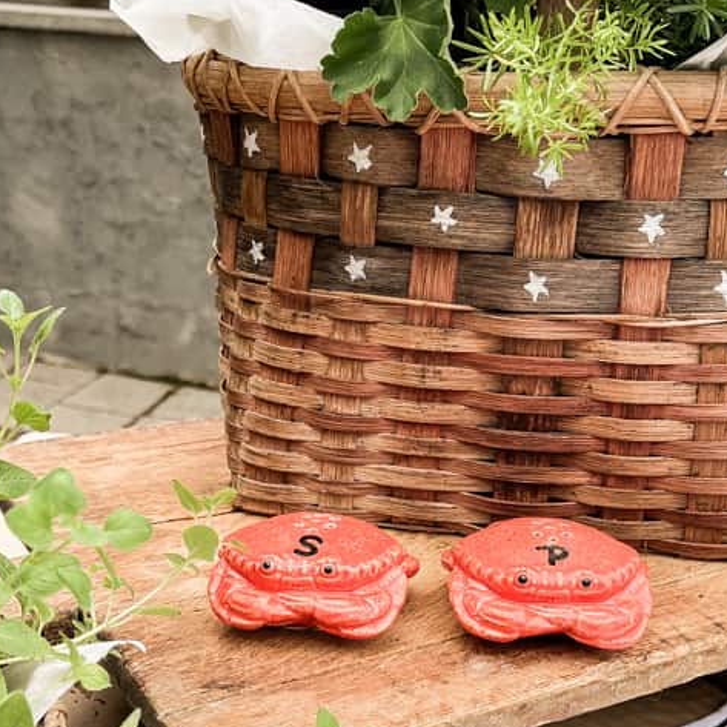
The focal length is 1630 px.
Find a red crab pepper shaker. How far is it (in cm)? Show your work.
Position in the image: (311, 575)
Edges: (211, 575), (412, 575)
Size in the image = 412 - 211 = 201 px
Physical size: about 7.4 cm
Distance = focal length * physical size / size in the image = 1630 * 7.4 / 201 = 60.0 cm
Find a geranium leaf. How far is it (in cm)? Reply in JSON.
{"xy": [408, 31], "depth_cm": 56.0}
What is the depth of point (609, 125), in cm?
58.6
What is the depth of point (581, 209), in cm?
61.1
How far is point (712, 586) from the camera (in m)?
0.656
